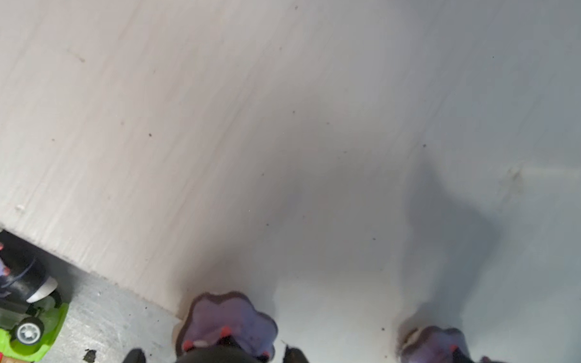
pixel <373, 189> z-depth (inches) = 5.2
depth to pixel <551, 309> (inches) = 7.1
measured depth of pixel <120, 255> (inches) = 3.8
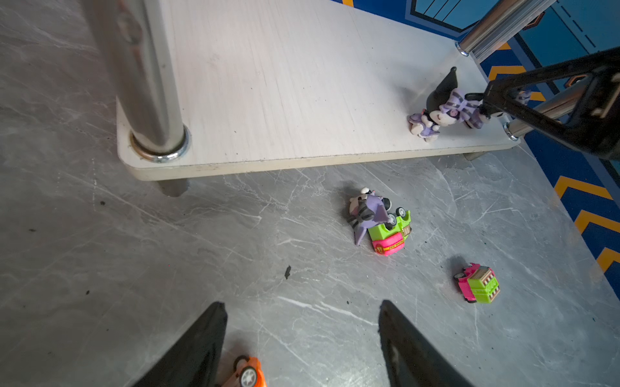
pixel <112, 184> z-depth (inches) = 6.6
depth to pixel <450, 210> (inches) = 12.5
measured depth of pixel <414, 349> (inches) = 2.7
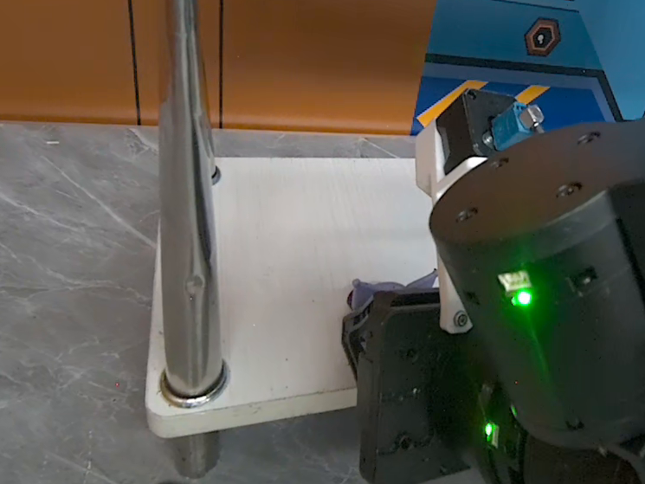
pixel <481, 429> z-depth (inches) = 8.0
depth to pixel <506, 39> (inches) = 23.8
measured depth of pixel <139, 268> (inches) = 18.3
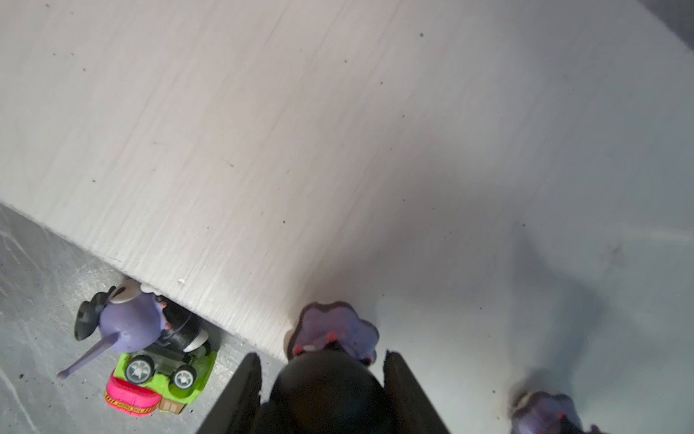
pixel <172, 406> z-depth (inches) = 6.1
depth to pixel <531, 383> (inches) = 5.6
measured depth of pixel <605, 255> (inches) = 5.6
